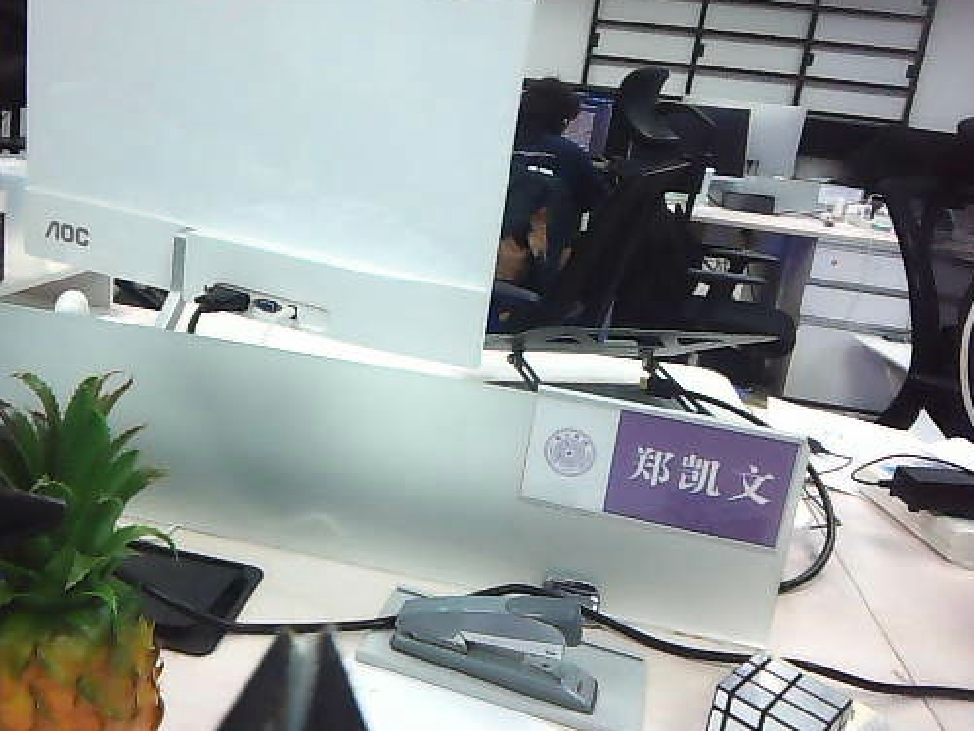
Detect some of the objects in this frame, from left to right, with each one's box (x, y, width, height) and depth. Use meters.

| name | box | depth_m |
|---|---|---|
| gray stapler | [391, 596, 206, 117] | 0.565 |
| purple name plate | [602, 410, 196, 137] | 0.617 |
| black office chair | [606, 66, 110, 114] | 1.521 |
| white AOC monitor | [683, 96, 125, 82] | 4.351 |

